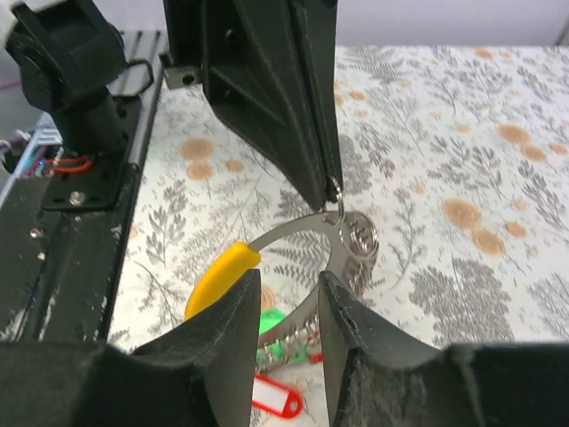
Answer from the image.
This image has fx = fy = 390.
- Would the red-tagged key at (x=273, y=397) have a bigger row number than the yellow segment at (x=238, y=257) in an image array where row 0 is the top?
- Yes
- Considering only the yellow segment at (x=238, y=257) and the red-tagged key at (x=273, y=397), is the yellow segment at (x=238, y=257) in the foreground or the background?
- The foreground
- If the camera faces along -z, as in OpenGL, which would have the larger z coordinate, the red-tagged key at (x=273, y=397) or the yellow segment at (x=238, y=257)?
- The yellow segment
